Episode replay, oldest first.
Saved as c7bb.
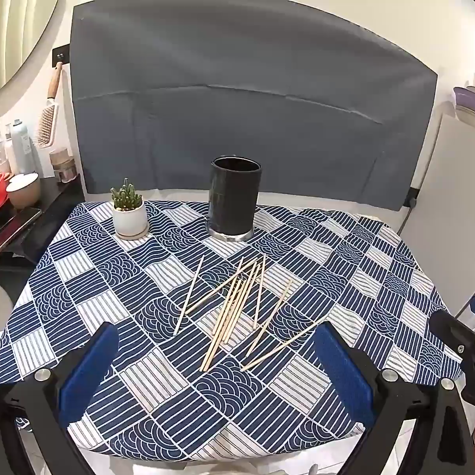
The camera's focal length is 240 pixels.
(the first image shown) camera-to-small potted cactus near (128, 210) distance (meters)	0.483
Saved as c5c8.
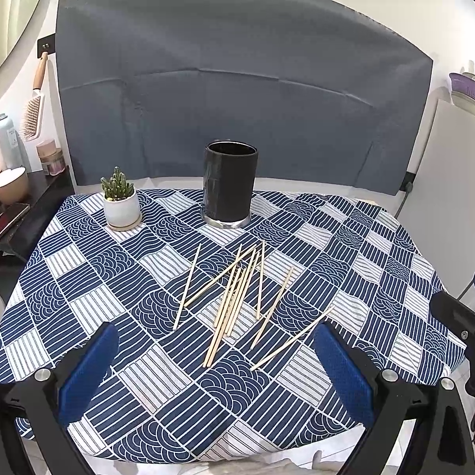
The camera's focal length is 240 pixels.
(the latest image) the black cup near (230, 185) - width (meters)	0.101
